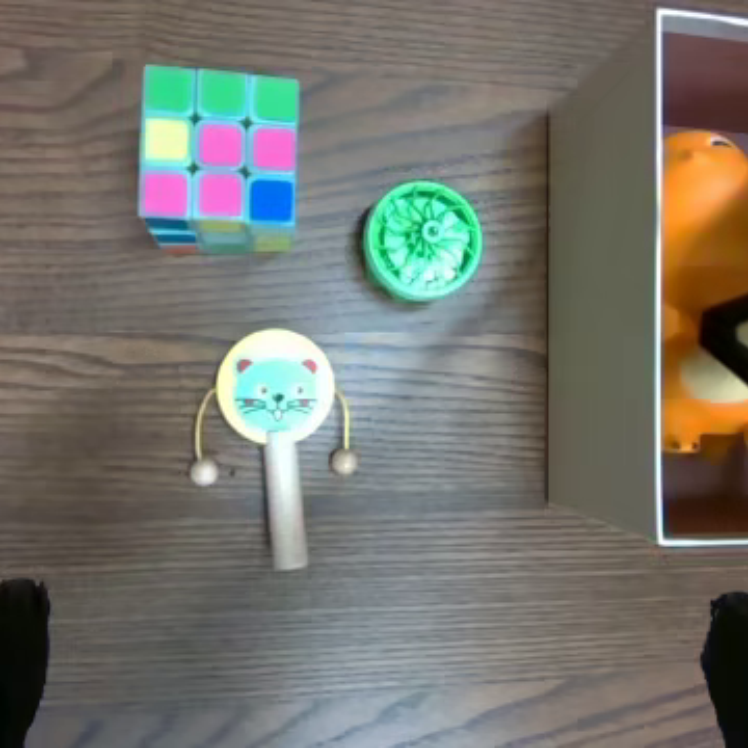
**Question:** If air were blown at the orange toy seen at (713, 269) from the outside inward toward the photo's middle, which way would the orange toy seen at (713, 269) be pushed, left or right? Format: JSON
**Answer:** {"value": "left"}

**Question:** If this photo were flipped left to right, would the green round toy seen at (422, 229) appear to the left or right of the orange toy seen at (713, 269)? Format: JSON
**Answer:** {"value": "right"}

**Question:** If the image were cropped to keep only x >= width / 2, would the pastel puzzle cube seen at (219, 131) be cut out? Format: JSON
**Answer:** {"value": "yes"}

